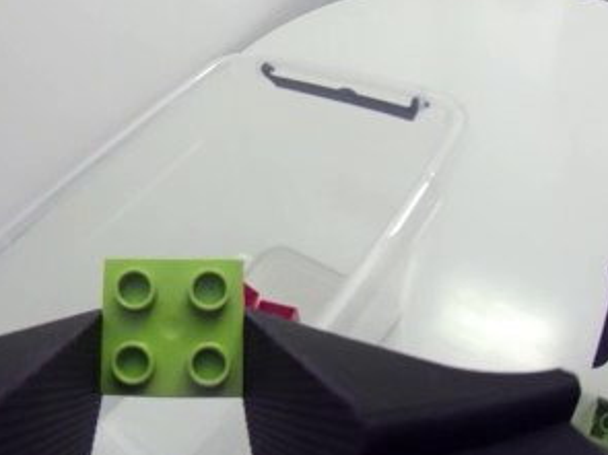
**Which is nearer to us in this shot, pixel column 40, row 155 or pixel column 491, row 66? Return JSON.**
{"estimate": "pixel column 40, row 155"}

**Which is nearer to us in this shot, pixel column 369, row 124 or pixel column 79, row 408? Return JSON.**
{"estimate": "pixel column 79, row 408"}

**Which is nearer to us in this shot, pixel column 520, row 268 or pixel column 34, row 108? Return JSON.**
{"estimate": "pixel column 520, row 268"}

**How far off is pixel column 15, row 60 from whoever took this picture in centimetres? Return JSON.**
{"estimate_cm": 41.6}

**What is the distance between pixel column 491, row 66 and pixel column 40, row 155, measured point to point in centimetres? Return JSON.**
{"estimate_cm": 60.4}

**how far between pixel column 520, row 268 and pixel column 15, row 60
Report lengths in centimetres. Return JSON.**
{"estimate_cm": 54.8}

